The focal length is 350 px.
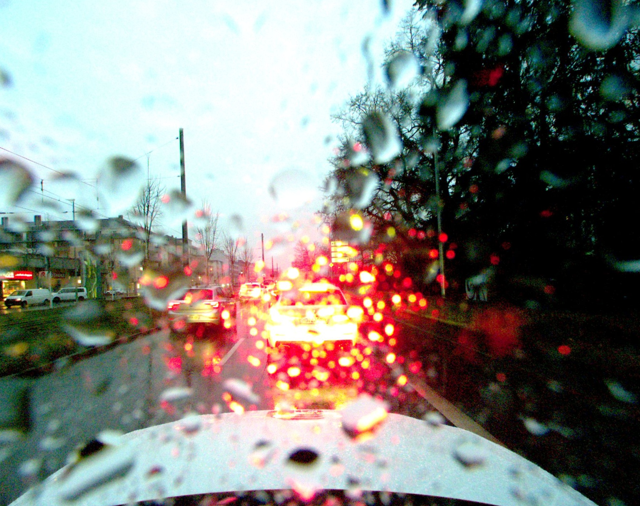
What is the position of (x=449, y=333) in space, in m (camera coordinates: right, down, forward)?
(3.28, 2.05, 9.11)

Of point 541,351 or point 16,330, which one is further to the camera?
point 16,330

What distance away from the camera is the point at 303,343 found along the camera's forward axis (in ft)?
20.6

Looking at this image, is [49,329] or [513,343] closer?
[513,343]

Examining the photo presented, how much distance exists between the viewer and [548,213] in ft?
25.5

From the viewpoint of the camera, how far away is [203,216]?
24176 mm

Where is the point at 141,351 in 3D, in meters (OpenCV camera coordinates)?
(-4.04, 2.19, 7.39)

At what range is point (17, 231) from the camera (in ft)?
96.1

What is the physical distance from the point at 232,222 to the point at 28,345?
27.0 meters

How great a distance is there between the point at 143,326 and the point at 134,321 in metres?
2.70

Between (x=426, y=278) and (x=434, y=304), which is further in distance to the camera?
(x=426, y=278)

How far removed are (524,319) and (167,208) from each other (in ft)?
42.1

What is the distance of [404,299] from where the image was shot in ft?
48.2

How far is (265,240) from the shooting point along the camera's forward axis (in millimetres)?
61251

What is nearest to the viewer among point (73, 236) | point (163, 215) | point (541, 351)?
point (541, 351)

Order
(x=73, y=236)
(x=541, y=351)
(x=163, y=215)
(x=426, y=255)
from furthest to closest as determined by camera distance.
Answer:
1. (x=73, y=236)
2. (x=426, y=255)
3. (x=163, y=215)
4. (x=541, y=351)

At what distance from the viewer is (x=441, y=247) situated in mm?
14382

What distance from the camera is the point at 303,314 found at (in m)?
6.39

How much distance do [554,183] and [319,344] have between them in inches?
235

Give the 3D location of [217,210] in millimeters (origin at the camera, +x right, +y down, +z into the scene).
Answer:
(-7402, -2976, 24581)

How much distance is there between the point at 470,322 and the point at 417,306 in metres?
3.76

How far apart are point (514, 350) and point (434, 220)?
912cm

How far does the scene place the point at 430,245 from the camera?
1523 centimetres
